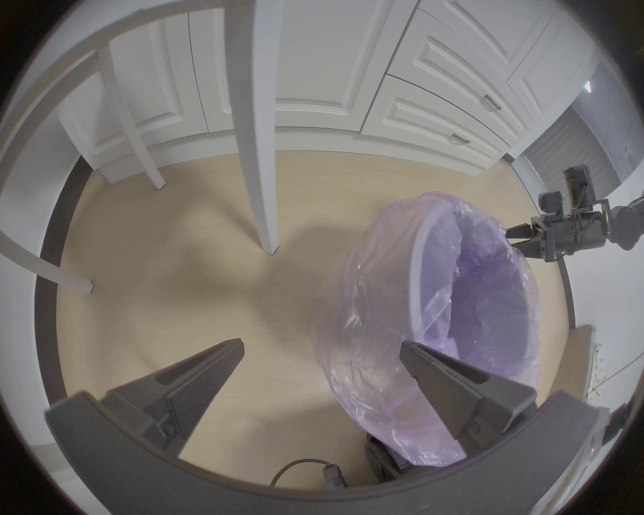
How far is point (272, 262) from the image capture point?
33.9 centimetres

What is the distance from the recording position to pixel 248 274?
32.1cm

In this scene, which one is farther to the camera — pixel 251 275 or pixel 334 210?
pixel 334 210

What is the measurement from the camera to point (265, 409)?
0.783ft

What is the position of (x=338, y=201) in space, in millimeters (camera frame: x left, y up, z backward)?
(-42, 143, -426)

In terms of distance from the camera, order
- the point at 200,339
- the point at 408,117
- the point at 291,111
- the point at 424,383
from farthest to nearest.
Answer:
the point at 408,117
the point at 291,111
the point at 200,339
the point at 424,383

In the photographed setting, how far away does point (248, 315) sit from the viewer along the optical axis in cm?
29.5

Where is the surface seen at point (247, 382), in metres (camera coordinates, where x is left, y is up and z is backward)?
(0.133, -0.220, -0.252)

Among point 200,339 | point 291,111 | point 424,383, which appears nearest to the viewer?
point 424,383

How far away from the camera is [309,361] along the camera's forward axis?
287 mm

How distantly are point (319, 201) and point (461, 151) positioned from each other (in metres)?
0.65

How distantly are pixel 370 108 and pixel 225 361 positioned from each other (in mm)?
546

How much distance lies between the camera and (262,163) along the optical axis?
0.470ft

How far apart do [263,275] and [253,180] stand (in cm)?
20.5

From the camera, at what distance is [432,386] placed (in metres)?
0.06

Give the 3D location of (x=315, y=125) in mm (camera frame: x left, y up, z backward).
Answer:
(17, 344, -384)

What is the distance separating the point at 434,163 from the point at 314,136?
52.7 cm

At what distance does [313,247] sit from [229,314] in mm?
214

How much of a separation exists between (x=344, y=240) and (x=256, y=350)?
28.6 cm

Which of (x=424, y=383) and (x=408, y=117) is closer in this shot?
(x=424, y=383)

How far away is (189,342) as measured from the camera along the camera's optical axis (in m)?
0.25

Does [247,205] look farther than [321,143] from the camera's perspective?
No

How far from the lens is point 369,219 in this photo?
1.400ft
